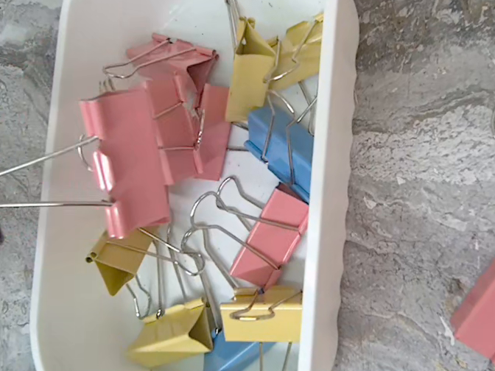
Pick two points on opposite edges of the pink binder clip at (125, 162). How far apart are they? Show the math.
True size ≈ 2.5 cm
Edges: (93, 169), (162, 155)
Apparent size = √((162 - 93)² + (169 - 155)²) = 70 px
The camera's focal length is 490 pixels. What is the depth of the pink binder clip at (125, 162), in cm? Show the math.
Distance from the camera = focal length · true size / apparent size = 490 · 2.5 / 70 = 17.5 cm
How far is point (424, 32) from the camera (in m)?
0.253
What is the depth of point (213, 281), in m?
0.291
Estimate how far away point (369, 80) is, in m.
0.263
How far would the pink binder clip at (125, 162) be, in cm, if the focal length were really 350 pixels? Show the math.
Distance from the camera = focal length · true size / apparent size = 350 · 2.5 / 70 = 12.5 cm
